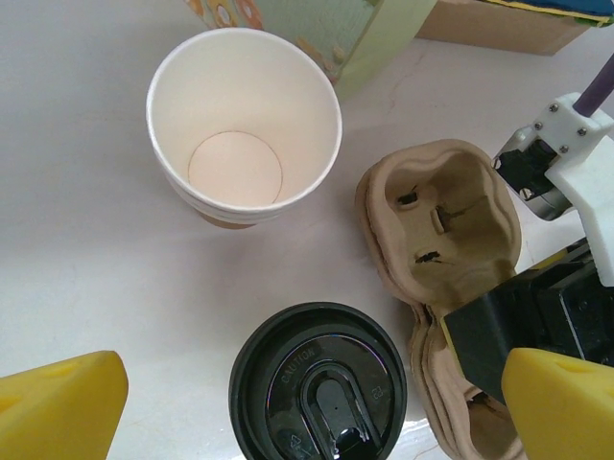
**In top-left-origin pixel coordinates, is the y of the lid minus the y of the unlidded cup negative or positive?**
positive

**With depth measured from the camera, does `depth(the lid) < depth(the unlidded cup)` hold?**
yes

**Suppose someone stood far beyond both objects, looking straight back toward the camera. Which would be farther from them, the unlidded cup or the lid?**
the lid

